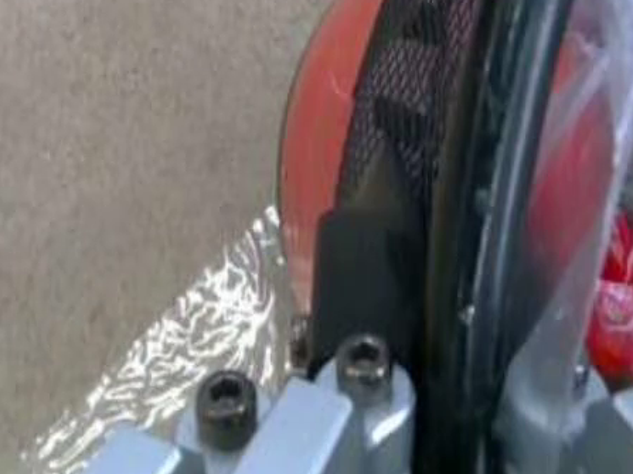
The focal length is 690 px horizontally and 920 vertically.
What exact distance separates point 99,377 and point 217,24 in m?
0.175

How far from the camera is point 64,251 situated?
0.401m

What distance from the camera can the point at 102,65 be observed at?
421 millimetres

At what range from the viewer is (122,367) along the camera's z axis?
15.56 inches

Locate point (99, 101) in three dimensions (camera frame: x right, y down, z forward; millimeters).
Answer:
(-129, -62, 417)

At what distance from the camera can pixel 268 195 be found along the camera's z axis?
420 mm

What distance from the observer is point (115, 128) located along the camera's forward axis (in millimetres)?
415

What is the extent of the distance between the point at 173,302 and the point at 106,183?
0.216ft

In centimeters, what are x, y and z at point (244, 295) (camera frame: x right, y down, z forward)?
(-4.2, 2.5, 41.0)

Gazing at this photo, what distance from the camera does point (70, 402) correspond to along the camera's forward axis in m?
0.390

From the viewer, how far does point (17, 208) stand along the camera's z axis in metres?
0.401

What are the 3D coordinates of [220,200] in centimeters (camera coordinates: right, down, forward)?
(-5.7, -1.7, 41.5)

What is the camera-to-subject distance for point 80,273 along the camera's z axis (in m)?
0.400

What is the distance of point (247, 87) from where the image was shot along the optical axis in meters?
0.431
